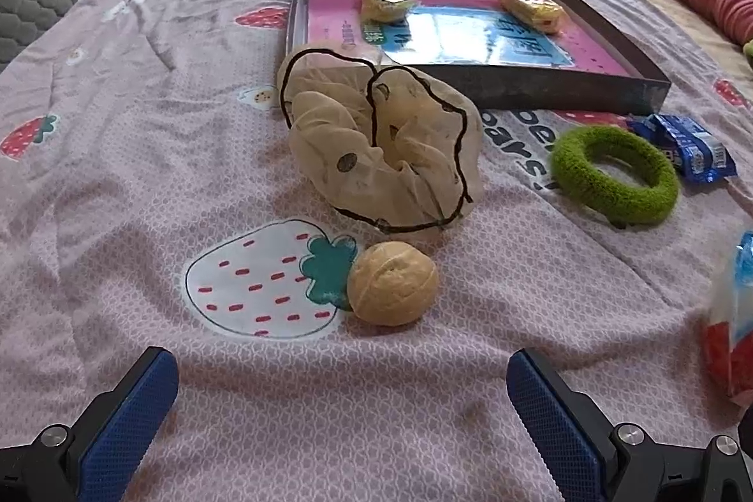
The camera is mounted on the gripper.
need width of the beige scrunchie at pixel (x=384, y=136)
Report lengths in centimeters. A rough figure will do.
9 cm
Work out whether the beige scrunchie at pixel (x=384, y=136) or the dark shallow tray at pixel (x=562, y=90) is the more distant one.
the dark shallow tray
